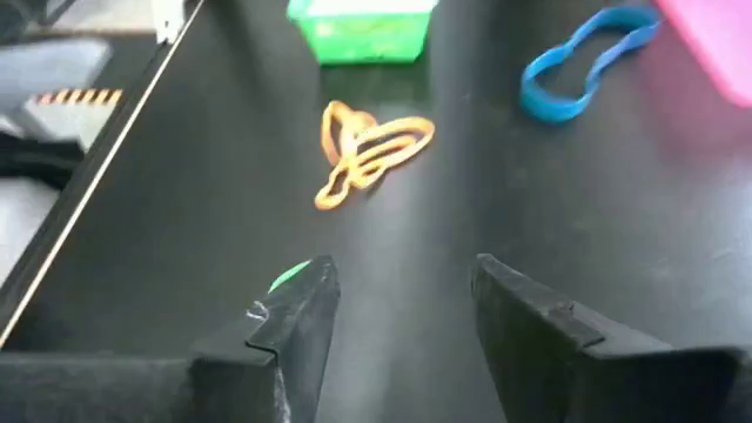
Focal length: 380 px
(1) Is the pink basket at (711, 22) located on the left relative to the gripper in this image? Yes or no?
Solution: No
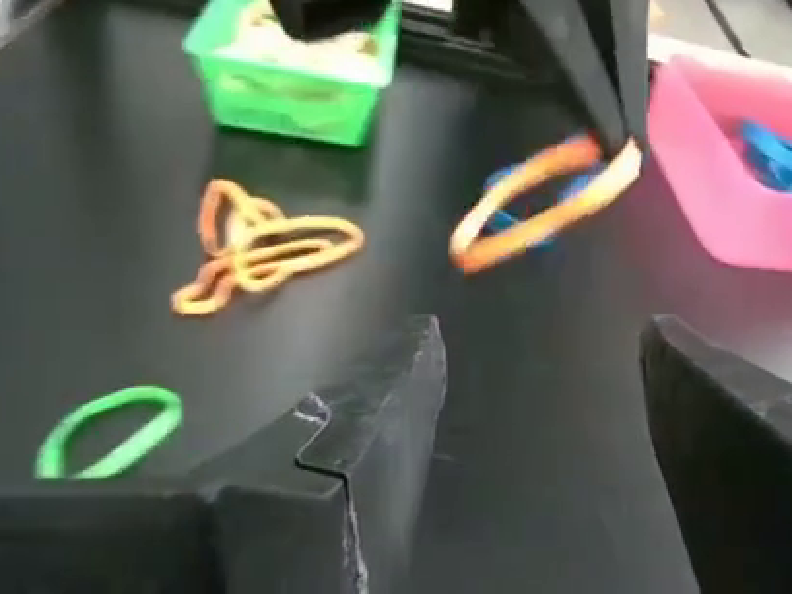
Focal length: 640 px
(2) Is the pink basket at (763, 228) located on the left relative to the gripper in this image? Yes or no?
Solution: No
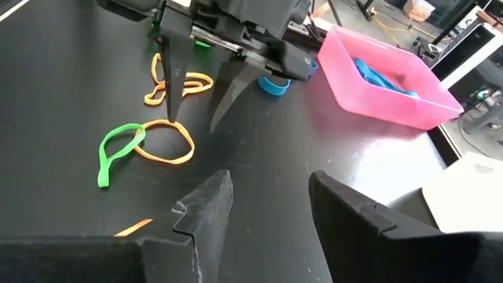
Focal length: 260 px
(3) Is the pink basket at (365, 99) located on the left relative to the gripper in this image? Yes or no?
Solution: No
